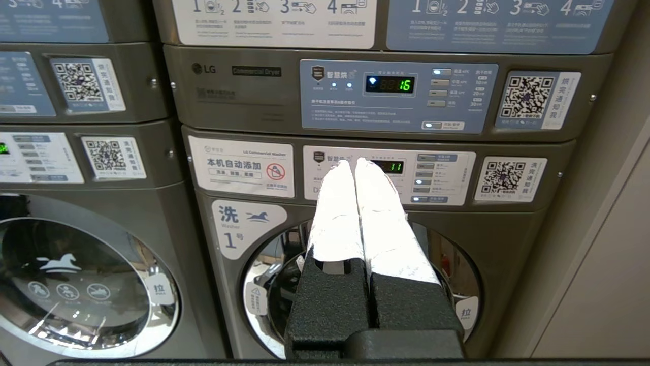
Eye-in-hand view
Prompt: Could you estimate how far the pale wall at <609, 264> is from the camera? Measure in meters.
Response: 0.66 meters.

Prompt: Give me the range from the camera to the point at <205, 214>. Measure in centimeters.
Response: 67 centimeters.

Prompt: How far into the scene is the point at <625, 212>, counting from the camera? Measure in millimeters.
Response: 595 millimeters.

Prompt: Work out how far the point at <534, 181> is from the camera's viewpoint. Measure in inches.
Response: 22 inches.

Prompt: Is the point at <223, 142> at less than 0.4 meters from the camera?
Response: No.

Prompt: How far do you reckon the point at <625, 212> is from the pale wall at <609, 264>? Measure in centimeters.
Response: 13 centimeters.

